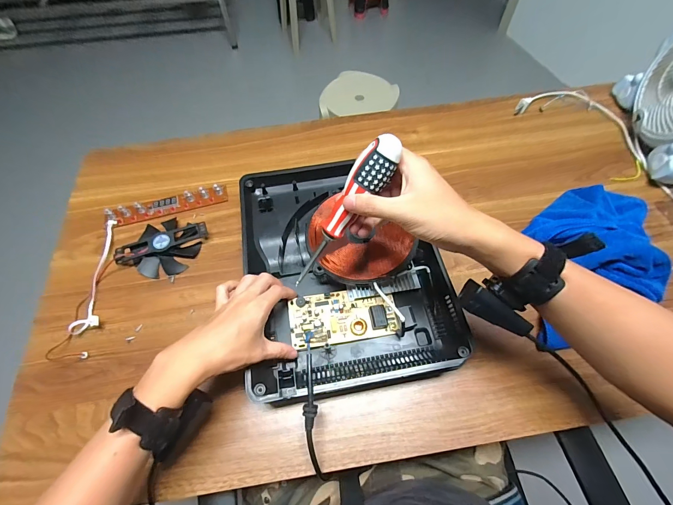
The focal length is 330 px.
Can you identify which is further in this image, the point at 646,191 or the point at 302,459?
the point at 646,191

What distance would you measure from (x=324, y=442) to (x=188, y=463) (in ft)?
0.541

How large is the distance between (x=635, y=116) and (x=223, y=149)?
2.656 ft

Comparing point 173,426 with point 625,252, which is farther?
point 625,252

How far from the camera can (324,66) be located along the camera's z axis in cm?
249.8

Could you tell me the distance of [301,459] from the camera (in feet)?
1.279

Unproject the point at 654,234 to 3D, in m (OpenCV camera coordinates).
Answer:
(0.529, -0.030, 0.542)

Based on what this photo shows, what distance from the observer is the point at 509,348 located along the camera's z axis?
44.4 centimetres

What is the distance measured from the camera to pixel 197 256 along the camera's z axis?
0.522 metres

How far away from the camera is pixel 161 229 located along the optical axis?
1.758 feet

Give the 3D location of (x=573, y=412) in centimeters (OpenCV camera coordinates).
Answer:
(29.5, 19.9, 40.4)

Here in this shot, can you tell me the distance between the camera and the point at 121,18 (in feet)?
6.827

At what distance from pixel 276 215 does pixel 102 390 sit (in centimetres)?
33.7

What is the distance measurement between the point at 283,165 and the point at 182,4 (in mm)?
2187

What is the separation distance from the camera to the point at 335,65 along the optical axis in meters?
2.546

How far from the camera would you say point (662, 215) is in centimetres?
55.0

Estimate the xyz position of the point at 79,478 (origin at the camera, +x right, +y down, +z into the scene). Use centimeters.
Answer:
(-20.5, 18.0, 25.9)

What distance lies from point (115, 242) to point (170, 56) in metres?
2.301

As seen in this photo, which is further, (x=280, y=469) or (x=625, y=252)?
(x=625, y=252)

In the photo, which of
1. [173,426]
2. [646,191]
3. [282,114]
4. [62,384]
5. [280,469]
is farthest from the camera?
[282,114]

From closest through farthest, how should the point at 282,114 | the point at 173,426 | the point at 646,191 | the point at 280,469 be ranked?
the point at 173,426 → the point at 280,469 → the point at 646,191 → the point at 282,114

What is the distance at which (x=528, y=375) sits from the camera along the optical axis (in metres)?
0.429

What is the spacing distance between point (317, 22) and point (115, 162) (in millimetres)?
2346
